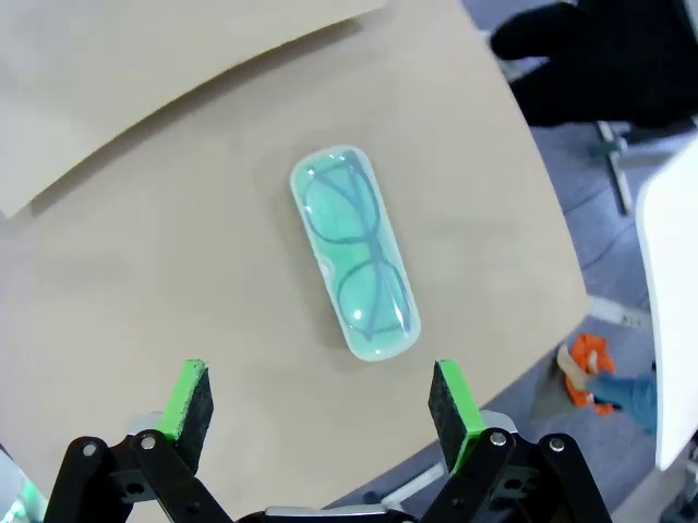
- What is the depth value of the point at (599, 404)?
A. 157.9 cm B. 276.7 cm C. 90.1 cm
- A.
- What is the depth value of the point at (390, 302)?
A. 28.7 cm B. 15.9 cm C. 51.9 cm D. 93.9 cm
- A.
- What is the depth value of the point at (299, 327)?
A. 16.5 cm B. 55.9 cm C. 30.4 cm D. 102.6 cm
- C.
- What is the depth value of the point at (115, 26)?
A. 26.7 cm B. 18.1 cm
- B.
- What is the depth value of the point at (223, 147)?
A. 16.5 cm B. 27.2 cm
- B.
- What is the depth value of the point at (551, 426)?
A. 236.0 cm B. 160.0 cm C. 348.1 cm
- B.
